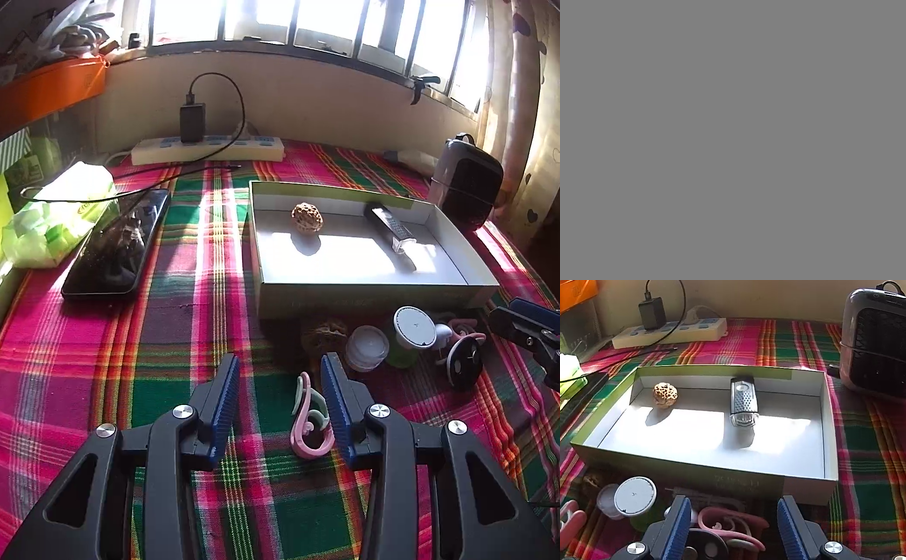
> Distance of the surface at (611, 416) from the lens?
1. 16.3 centimeters 2. 26.2 centimeters 3. 42.2 centimeters
2
> Distance of the box near (703, 467) from the lens?
1. 16.7 centimeters 2. 32.0 centimeters
1
> Distance of the black disc near (703, 554) from the lens?
1. 13.3 centimeters 2. 9.2 centimeters
1
> Distance of the pink hooks near (734, 523) from the lens?
1. 15.4 centimeters 2. 8.9 centimeters
1
> Distance of the surface at (790, 333) from the lens?
1. 45.0 centimeters 2. 76.6 centimeters 3. 221.9 centimeters 4. 130.4 centimeters
1
> Distance of the small heater near (888, 348) from the lens?
1. 46.6 centimeters 2. 100.3 centimeters 3. 10.1 centimeters 4. 21.7 centimeters
4
> The surface at (638, 402) is how far from the camera?
1. 29.9 centimeters 2. 15.8 centimeters
1
> depth from camera for the surface at (751, 472)
1. 15.9 centimeters 2. 7.9 centimeters
1
